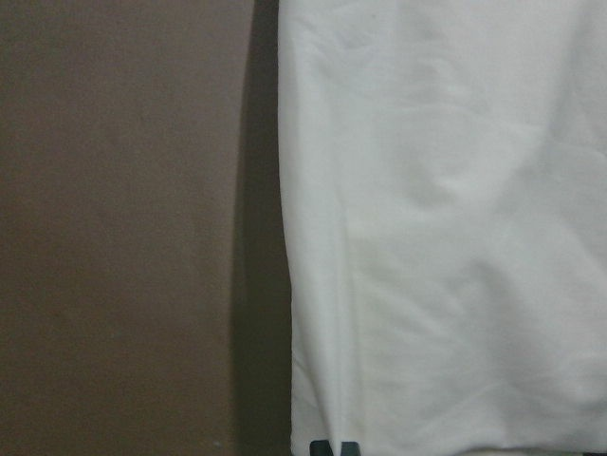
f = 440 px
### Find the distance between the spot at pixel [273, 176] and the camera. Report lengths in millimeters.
~180 mm

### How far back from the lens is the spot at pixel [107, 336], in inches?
~6.2 in

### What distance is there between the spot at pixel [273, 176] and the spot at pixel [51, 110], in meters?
~0.084 m

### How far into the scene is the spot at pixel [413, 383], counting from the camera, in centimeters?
~16.6 cm

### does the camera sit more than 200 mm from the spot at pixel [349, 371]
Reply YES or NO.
NO

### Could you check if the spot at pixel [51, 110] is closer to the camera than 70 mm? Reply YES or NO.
NO

